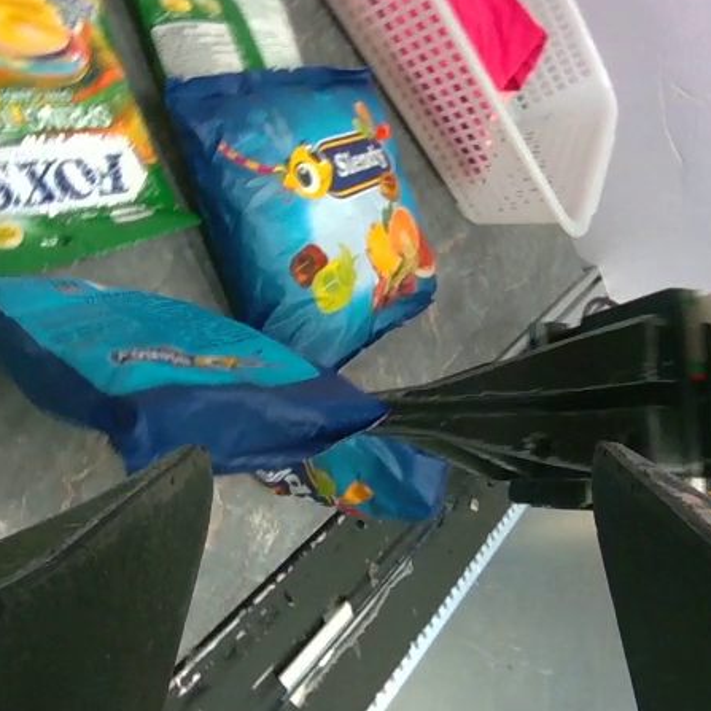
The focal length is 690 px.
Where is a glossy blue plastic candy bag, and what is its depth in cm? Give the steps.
Pixel: (322, 255)
Edges: (268, 70), (352, 355)
Size in the image = sqrt((352 - 268)^2 + (355 - 70)^2) = 297 px
Physical size: about 18.6 cm
Depth = focal length * physical size / size in the image = 690 * 18.6 / 297 = 43.2 cm
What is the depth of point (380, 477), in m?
0.285
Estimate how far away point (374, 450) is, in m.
0.281
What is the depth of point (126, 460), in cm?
18.7
